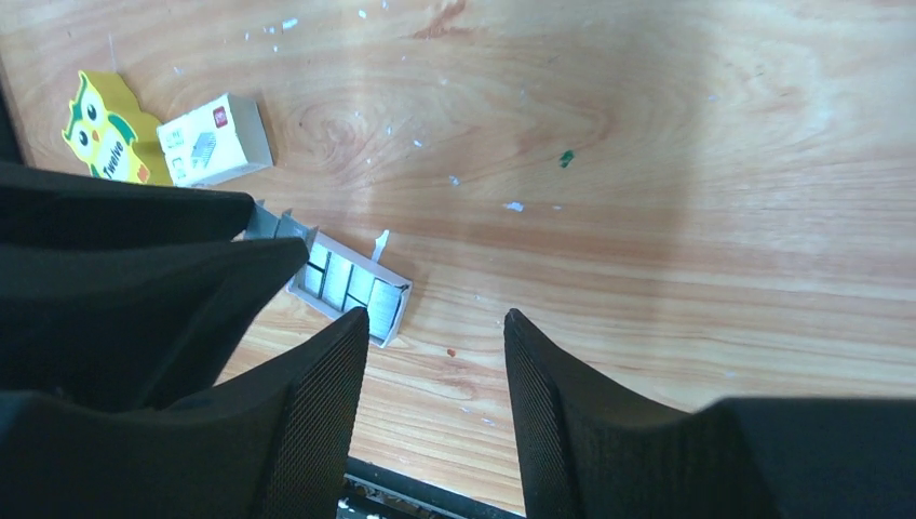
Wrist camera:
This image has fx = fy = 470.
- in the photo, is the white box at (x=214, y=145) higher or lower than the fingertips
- Higher.
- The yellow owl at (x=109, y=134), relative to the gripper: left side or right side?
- Left.
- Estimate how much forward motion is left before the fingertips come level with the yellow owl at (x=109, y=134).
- About 12.5 centimetres.
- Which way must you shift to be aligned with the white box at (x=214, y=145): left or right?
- Left.
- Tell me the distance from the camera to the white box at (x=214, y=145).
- About 21.2 centimetres.
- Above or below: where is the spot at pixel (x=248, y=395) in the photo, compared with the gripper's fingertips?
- Below.
